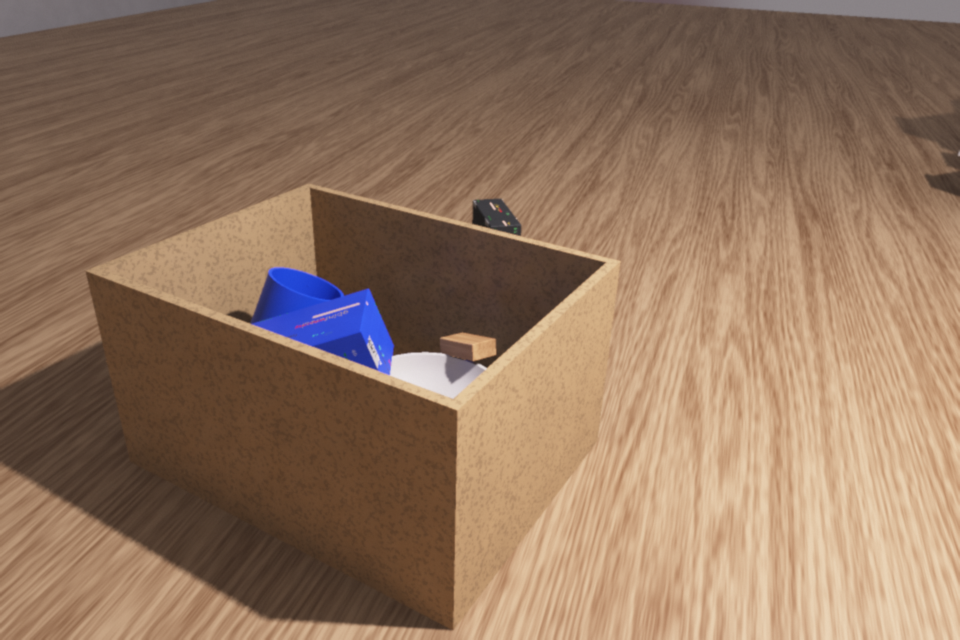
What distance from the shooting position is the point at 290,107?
2.156m

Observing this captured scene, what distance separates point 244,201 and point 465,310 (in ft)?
2.598

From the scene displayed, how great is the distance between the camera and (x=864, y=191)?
5.450 ft

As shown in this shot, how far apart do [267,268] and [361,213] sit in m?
0.126

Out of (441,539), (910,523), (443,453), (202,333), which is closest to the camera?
(443,453)

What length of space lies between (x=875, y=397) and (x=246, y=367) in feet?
2.482

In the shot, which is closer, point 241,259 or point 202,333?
point 202,333

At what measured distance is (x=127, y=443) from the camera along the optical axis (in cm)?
79.7

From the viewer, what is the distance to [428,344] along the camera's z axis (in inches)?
36.39

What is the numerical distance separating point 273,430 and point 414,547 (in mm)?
155

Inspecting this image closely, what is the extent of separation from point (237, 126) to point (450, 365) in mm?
1418

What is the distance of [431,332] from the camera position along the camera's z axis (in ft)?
2.998

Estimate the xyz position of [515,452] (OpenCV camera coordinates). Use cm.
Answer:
(3.0, 11.1, 64.9)

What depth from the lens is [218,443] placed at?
70.6 centimetres

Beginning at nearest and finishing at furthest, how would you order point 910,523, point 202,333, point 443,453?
1. point 443,453
2. point 202,333
3. point 910,523

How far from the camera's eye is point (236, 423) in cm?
67.8

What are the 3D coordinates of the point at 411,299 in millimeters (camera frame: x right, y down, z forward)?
(-80, -24, 909)

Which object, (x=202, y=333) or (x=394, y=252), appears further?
(x=394, y=252)

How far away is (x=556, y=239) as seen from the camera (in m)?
1.375

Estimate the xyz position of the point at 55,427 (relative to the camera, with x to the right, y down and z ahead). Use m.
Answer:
(-0.470, 0.119, 0.857)

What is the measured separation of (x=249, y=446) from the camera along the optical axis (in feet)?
2.236

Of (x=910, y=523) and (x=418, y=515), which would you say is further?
(x=910, y=523)

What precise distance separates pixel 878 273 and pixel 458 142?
3.304 feet
